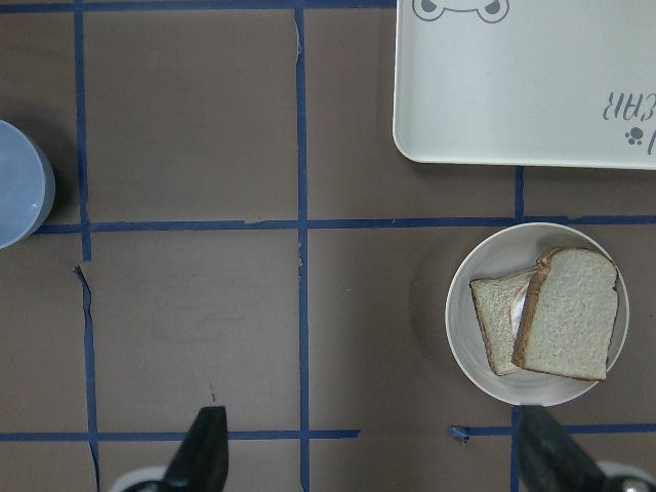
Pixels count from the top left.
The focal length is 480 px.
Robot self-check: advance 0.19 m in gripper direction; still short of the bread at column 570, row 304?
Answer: Yes
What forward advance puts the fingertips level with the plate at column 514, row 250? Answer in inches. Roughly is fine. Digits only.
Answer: 14
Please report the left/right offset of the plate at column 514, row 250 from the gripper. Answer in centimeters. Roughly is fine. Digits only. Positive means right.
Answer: 19
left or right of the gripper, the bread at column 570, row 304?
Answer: right
